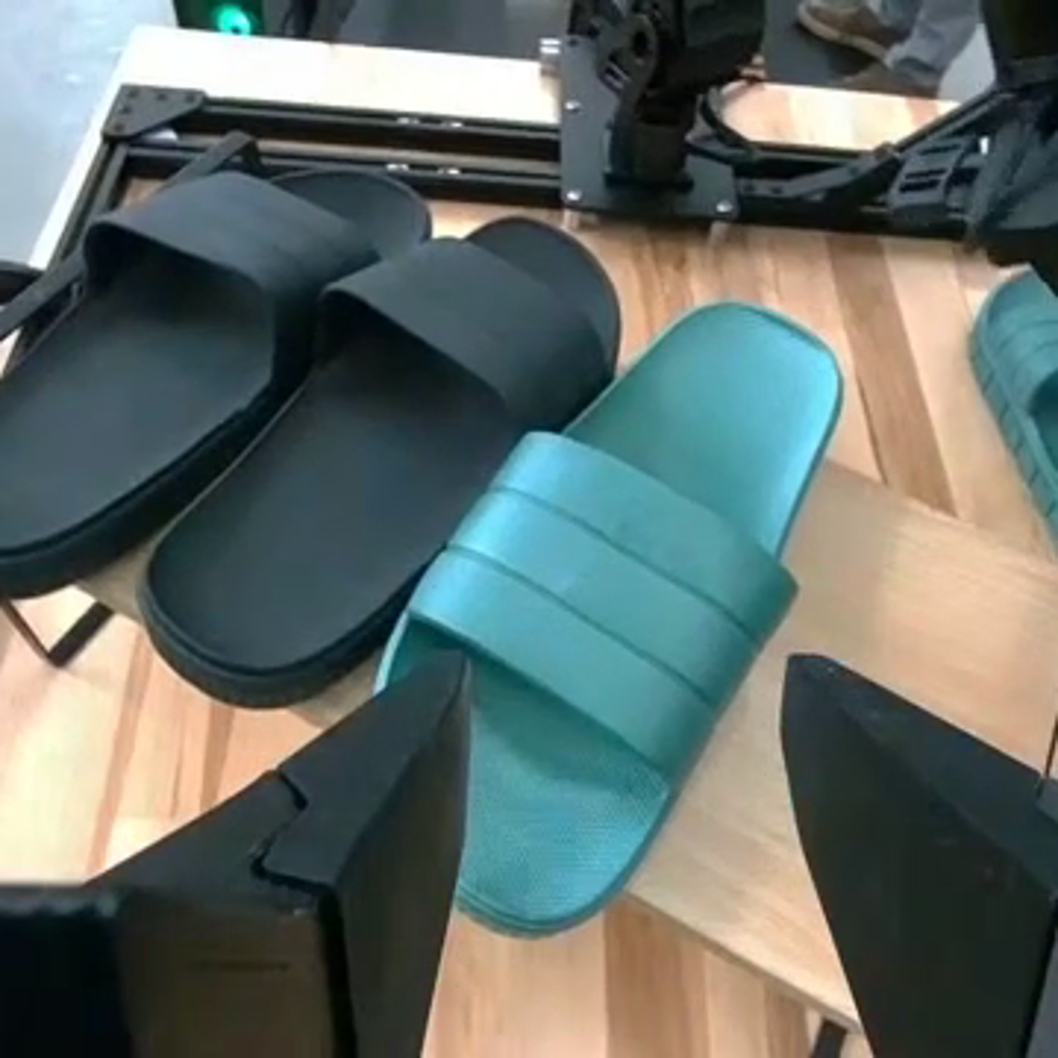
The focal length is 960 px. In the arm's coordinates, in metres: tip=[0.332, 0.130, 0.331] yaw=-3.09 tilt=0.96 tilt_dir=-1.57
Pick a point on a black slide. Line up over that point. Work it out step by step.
Black slide: pixel (471, 327)
Where the gripper would land: (552, 982)
Gap right in the picture ≈ -0.031 m
Gap up in the picture ≈ 0.206 m
Picture right, in the arm's axes = (cos(yaw), sin(yaw)) = (cos(-3.09), sin(-3.09)) = (-0.999, -0.052)
Picture up, in the arm's axes = (-sin(yaw), cos(yaw)) = (0.052, -0.999)
Move = gap right × picture right + gap up × picture up = -0.031 × (-0.999, -0.052) + 0.206 × (0.052, -0.999) = (0.042, -0.204) m
New position = tip + move = (0.332, 0.130) + (0.042, -0.204) = (0.374, -0.074) m
Distance to move = √(0.042² + (-0.204)²) = 0.208 m
Lined up already (within 0.02 m)? 0.208 ≥ 0.02, so no
